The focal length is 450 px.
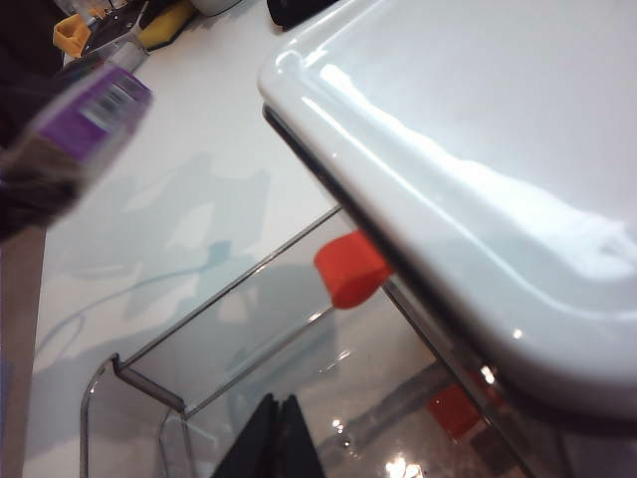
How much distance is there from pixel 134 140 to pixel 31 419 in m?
0.37

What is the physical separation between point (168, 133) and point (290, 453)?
21.15 inches

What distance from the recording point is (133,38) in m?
0.81

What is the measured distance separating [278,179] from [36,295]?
0.27 metres

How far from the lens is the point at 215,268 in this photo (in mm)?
350

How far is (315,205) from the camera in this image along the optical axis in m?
0.34

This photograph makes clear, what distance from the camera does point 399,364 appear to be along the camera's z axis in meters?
0.23

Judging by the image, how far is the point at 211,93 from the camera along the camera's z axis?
57.5 centimetres

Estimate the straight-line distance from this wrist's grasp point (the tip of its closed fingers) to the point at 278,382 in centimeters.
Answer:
17.0

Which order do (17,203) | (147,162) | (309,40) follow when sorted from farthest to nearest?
(147,162), (17,203), (309,40)

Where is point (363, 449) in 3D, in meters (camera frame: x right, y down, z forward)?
(0.019, 0.100, 0.214)

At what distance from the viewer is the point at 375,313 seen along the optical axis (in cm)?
25.8

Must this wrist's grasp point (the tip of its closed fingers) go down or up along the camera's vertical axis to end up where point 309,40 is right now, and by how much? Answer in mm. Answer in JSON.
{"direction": "up", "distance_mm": 95}

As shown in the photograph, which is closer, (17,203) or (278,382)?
(17,203)

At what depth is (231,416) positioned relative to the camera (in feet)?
0.85

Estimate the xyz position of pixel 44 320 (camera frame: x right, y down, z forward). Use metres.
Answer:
(-0.255, 0.075, 0.414)

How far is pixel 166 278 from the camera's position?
370 mm

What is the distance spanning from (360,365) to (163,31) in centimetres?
77.0

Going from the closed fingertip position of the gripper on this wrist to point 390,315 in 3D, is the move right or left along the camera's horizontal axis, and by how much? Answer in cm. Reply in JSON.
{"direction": "right", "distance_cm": 4.6}

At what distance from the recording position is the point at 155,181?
49.0 cm

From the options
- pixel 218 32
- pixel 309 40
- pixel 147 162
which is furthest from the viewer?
pixel 218 32

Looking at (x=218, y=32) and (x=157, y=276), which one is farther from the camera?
(x=218, y=32)

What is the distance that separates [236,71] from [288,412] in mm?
561

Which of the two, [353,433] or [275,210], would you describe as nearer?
[353,433]

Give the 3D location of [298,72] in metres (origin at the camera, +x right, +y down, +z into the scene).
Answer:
(-0.007, -0.045, 0.122)

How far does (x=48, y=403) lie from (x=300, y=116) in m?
0.34

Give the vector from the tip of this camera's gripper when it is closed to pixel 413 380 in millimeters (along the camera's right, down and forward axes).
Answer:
(53, 33, 128)
